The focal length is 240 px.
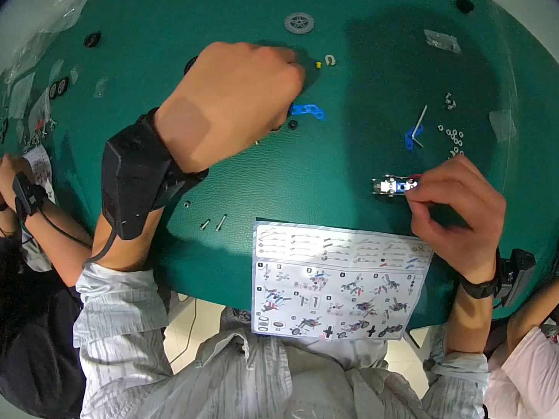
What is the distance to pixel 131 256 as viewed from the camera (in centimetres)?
20.9

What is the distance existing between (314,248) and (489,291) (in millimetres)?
217

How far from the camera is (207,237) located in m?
0.280

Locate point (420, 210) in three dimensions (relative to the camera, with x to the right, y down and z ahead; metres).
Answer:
(0.125, -0.002, 0.182)

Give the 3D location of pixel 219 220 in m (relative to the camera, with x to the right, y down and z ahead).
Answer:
(-0.071, 0.012, 0.272)

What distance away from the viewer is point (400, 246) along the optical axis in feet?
0.841

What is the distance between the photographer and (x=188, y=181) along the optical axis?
155 millimetres

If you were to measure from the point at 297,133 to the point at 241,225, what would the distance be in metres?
0.122

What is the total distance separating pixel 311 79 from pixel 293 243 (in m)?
0.189

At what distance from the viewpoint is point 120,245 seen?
197 millimetres

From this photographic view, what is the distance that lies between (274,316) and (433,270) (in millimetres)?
229

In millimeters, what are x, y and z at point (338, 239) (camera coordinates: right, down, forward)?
(67, 33, 259)

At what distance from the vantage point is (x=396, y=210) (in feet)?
0.808

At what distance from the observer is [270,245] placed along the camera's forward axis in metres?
0.271

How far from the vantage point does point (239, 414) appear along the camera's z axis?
0.179m

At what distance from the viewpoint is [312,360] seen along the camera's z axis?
1.078 feet

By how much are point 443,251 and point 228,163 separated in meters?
0.237
